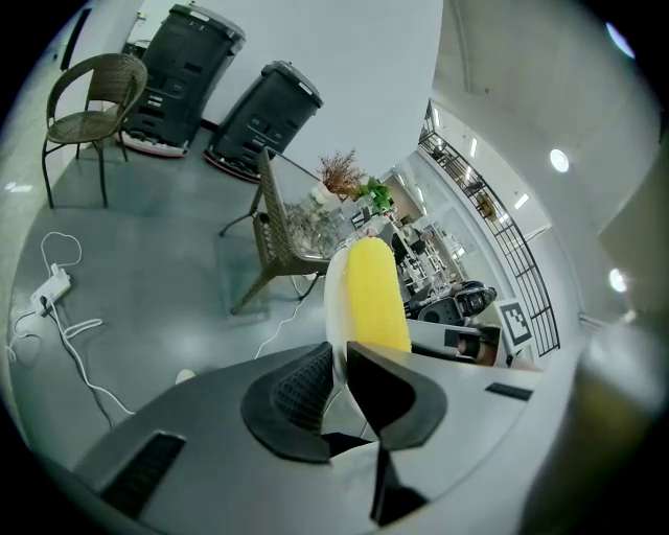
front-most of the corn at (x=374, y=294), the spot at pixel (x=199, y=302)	the corn at (x=374, y=294)
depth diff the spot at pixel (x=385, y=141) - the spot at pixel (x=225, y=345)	179.6cm
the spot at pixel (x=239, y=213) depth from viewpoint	112.7cm
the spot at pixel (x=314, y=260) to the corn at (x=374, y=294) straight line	37.8cm
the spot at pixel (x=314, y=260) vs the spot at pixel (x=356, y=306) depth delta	36.4cm
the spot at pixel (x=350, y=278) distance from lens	12.7cm
